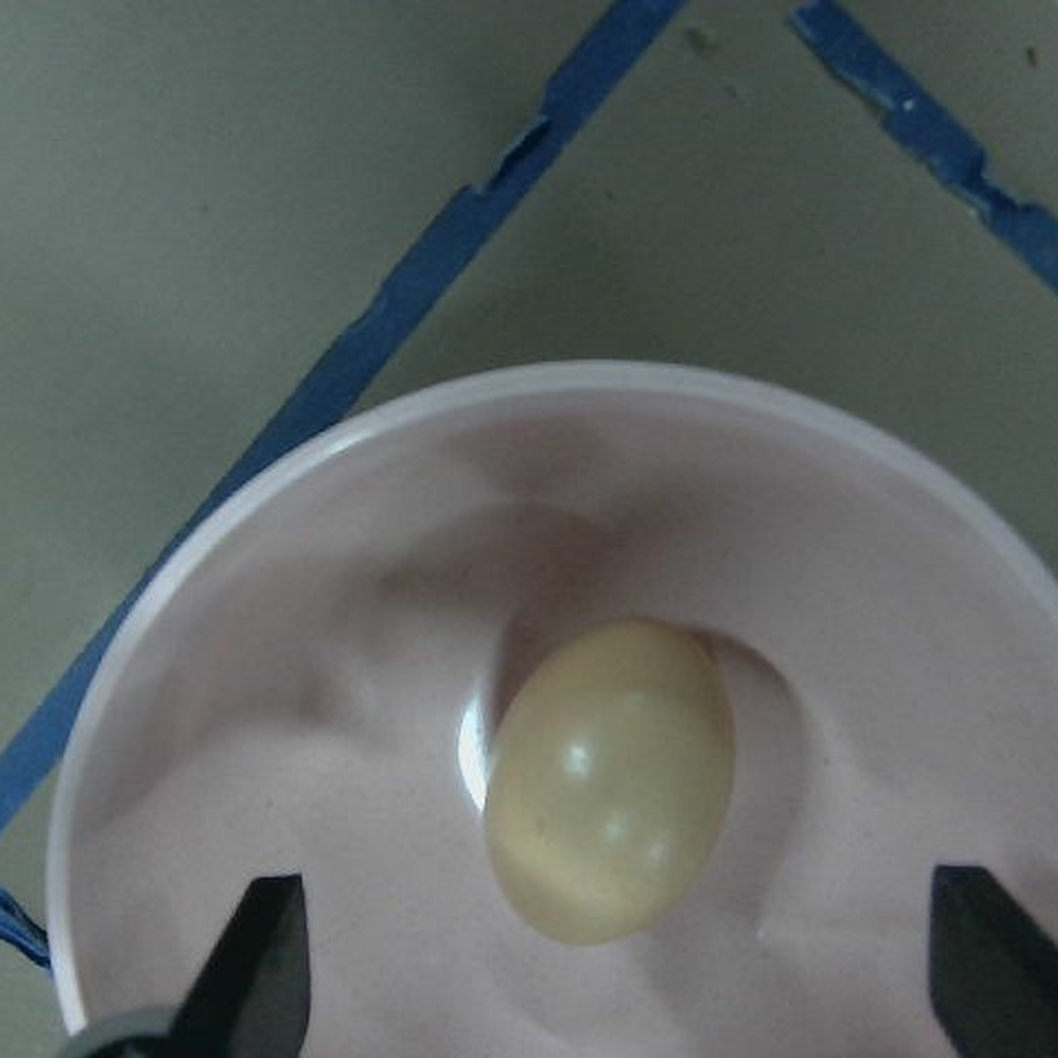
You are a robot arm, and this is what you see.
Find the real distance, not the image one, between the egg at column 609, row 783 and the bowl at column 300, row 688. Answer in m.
0.055 m
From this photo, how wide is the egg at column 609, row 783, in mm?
39 mm
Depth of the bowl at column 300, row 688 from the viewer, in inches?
6.9 in
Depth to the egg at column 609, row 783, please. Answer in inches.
6.3 in
